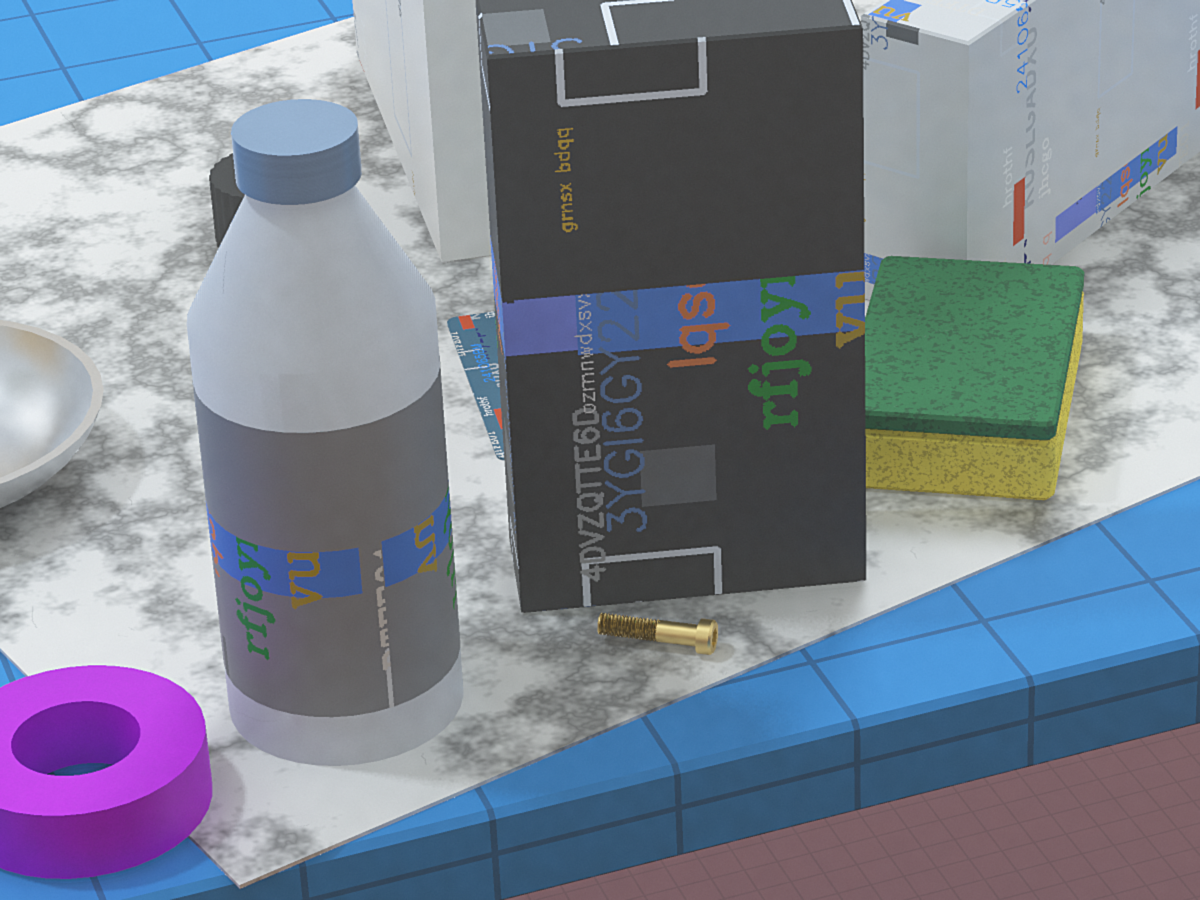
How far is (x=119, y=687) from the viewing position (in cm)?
96.4

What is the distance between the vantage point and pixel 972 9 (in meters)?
1.111

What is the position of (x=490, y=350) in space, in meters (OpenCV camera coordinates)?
(-0.033, -0.030, 1.141)

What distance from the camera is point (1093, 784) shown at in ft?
7.584

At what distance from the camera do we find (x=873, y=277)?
1.153 m

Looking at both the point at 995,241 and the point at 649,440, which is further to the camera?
the point at 995,241

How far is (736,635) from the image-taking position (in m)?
1.007

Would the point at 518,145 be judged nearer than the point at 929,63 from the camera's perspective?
Yes

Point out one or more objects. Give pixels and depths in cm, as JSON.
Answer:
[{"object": "box", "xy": [677, 294], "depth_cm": 97.5}, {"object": "bolt", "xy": [662, 631], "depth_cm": 99.9}]

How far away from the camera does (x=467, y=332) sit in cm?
115.1

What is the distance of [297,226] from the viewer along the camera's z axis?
903 mm

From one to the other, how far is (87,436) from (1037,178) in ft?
0.969

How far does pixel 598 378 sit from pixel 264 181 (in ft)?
0.411

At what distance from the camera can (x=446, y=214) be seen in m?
1.182

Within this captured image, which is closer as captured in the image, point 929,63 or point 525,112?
point 525,112

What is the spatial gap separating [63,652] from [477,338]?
192mm

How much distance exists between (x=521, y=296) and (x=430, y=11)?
0.662ft

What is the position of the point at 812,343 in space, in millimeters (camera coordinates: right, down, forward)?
(55, -27, 986)
